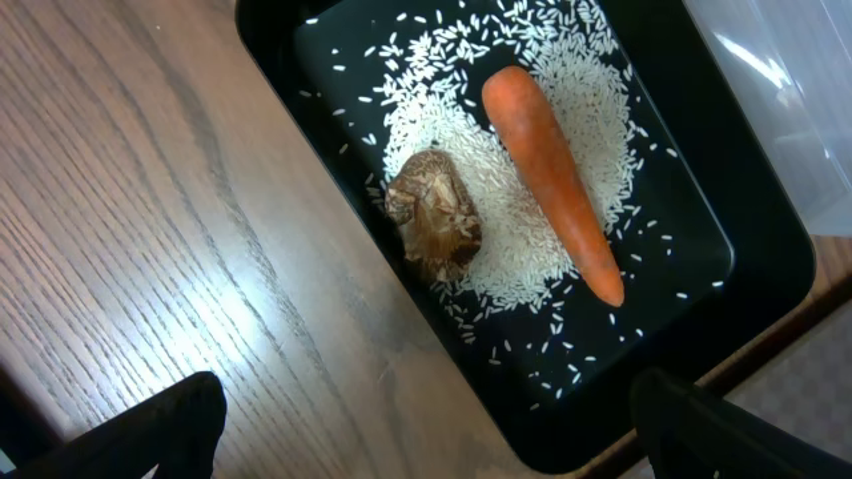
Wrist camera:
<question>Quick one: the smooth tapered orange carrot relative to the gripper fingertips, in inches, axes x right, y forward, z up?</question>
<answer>1.7, 4.5, 3.9</answer>
